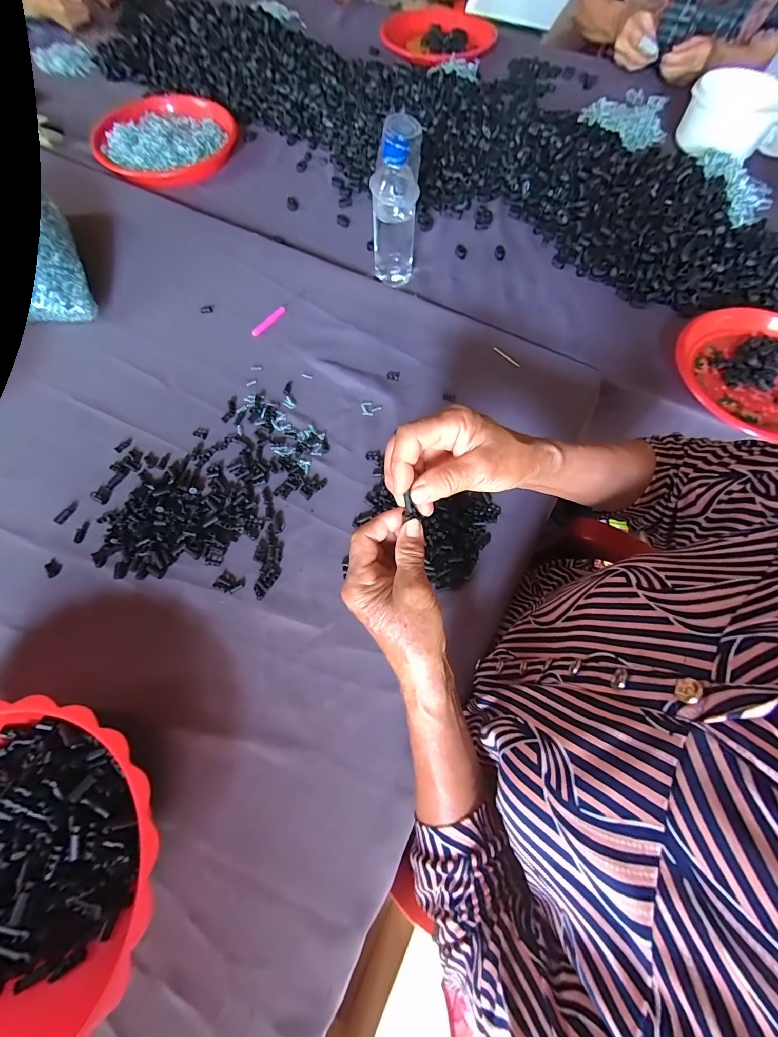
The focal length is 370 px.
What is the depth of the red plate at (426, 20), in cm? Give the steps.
Opposite edges: (382, 44), (495, 26)
Physical size: about 26.5 cm
Size in the image = sqrt((495 - 382)^2 + (44 - 26)^2) = 114 px
Depth = focal length * physical size / size in the image = 370 * 26.5 / 114 = 86.0 cm
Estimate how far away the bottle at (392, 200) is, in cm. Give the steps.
Opposite edges: (398, 112), (389, 286)
Physical size: about 24.1 cm
Size in the image = sqrt((398 - 389)^2 + (286 - 112)^2) = 174 px
Depth = focal length * physical size / size in the image = 370 * 24.1 / 174 = 51.2 cm
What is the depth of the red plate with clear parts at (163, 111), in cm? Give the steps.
Opposite edges: (90, 141), (236, 141)
Physical size: about 26.6 cm
Size in the image = 236 - 90 = 146 px
Depth = focal length * physical size / size in the image = 370 * 26.6 / 146 = 67.4 cm
